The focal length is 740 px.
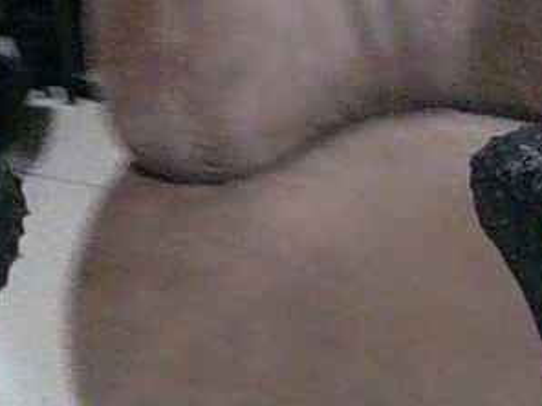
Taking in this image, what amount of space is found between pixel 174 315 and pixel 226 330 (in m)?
0.040

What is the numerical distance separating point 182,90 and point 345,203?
15.9 centimetres

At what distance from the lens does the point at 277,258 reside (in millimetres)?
566

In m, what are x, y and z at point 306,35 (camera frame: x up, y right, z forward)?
(0.133, 0.027, 0.593)

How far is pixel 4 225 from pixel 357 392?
0.414 meters

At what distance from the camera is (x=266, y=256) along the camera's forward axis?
0.566m

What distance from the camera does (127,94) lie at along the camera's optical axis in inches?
22.30

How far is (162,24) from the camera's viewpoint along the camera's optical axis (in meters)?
0.527

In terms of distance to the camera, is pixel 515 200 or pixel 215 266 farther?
pixel 215 266

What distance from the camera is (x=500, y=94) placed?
694 mm

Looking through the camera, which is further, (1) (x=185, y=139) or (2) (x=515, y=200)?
(1) (x=185, y=139)

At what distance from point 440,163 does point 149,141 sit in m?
0.247

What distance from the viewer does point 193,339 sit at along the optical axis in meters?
0.524

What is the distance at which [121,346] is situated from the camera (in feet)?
1.751

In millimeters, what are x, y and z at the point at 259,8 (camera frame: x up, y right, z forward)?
(145, -10, 549)

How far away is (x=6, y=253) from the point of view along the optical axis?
0.101 metres

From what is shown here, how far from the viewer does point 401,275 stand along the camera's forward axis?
55.3cm

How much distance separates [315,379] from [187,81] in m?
0.227

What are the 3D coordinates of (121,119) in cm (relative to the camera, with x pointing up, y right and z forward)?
(6.6, -12.2, 59.0)

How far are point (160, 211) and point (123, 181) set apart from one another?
0.065 meters
